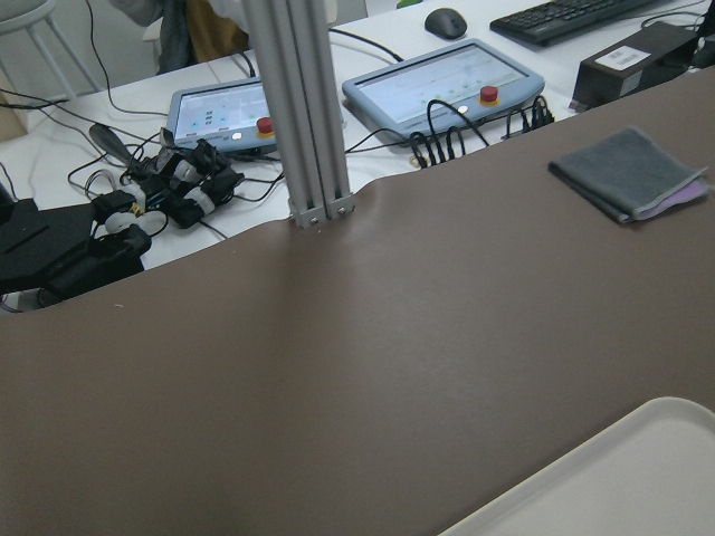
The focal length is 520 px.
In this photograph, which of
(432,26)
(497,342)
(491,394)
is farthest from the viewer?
(432,26)

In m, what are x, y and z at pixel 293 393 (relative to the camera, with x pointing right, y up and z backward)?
(-0.054, -0.102, -0.431)

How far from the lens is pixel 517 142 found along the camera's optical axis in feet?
2.095

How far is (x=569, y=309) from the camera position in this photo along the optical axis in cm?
46.4

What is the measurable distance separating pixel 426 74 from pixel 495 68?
0.122 meters

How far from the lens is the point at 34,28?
64.89 inches

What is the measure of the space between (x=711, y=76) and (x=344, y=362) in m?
0.654

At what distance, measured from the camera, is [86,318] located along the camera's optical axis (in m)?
0.505

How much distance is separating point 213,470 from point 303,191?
0.905 ft

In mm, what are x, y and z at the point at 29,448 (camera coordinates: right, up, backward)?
(-264, -143, -416)

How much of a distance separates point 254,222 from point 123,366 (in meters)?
0.320

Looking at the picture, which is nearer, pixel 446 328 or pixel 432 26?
pixel 446 328

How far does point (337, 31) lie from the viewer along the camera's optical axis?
3.726 feet

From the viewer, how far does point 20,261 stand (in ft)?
1.756

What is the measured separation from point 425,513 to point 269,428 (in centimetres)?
13.5

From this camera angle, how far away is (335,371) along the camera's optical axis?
1.450 feet

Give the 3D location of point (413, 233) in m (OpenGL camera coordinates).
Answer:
(0.059, 0.039, -0.545)

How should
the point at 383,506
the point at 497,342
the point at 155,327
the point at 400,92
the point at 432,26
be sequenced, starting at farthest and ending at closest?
the point at 432,26
the point at 400,92
the point at 155,327
the point at 497,342
the point at 383,506

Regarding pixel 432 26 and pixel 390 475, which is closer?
pixel 390 475

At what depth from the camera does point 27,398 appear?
44.8cm

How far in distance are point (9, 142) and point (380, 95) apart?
27.17 inches

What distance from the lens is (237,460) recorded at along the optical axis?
1.300 ft

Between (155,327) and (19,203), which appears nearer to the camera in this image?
(155,327)
